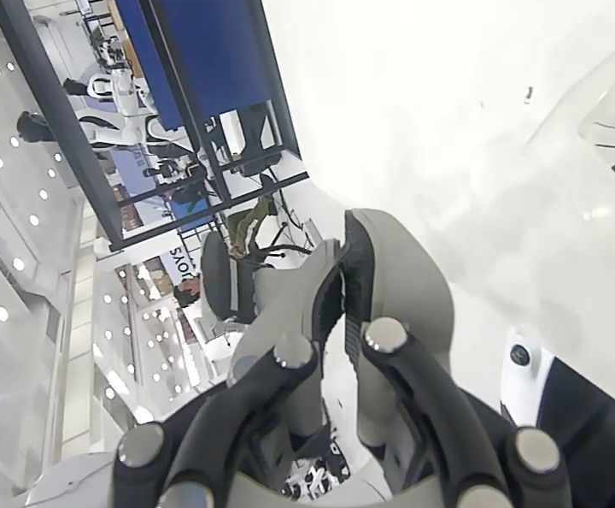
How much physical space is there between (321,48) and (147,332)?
4.725 meters

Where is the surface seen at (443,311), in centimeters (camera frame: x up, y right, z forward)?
(-1.4, 3.5, 9.5)

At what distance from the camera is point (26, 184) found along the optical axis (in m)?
4.810

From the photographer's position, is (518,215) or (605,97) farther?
(518,215)

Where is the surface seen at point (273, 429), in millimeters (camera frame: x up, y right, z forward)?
(-36, -6, 82)

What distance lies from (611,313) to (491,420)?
222 millimetres

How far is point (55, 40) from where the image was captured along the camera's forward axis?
394.2 centimetres

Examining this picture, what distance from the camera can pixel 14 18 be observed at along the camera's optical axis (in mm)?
1020

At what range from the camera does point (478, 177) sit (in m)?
0.291

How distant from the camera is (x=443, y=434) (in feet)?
0.223

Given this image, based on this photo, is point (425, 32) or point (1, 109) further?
point (1, 109)

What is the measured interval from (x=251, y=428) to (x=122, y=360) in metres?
5.051

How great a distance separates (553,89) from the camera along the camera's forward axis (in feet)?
0.682

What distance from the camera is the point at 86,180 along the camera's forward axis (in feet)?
3.652

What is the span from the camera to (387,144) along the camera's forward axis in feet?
1.304

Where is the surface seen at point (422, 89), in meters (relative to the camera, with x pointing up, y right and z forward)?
(0.145, 0.102, 0.314)

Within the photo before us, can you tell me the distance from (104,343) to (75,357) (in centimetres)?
30.8

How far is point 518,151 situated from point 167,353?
4.867m

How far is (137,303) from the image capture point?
472.9cm

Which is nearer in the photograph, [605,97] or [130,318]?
[605,97]

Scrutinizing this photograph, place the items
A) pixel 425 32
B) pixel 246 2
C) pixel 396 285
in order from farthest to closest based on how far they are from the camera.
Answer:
1. pixel 246 2
2. pixel 425 32
3. pixel 396 285

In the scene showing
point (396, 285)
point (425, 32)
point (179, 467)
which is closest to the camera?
point (179, 467)

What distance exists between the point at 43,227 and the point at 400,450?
5.701 metres
